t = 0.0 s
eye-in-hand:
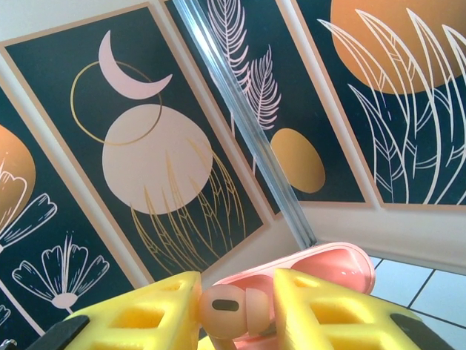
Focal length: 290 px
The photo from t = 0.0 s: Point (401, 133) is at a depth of 47.8 cm.
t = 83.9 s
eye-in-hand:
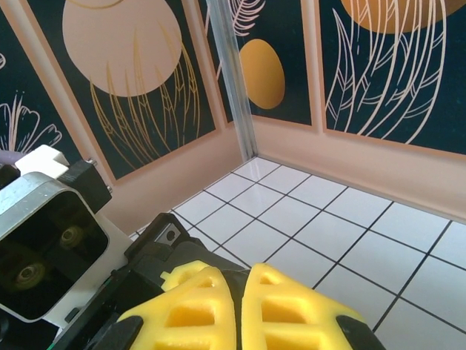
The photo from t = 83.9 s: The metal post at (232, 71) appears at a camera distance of 80.1 cm.
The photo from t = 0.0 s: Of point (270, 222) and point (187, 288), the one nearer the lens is point (187, 288).
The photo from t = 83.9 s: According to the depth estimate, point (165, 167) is 77.0 cm from the camera.
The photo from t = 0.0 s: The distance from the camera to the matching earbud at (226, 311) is 8.7 cm.
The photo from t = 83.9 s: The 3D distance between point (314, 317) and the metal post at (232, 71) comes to 80.2 cm.
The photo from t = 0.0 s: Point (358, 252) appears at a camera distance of 9.9 cm.
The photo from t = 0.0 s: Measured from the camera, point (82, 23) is 61.2 cm away.
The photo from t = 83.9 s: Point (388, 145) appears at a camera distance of 57.9 cm.
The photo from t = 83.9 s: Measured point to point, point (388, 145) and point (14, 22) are 72.8 cm apart.
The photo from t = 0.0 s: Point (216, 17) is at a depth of 68.0 cm.
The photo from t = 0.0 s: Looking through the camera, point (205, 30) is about 71.9 cm away.
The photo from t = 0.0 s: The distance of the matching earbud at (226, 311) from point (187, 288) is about 1.8 cm.
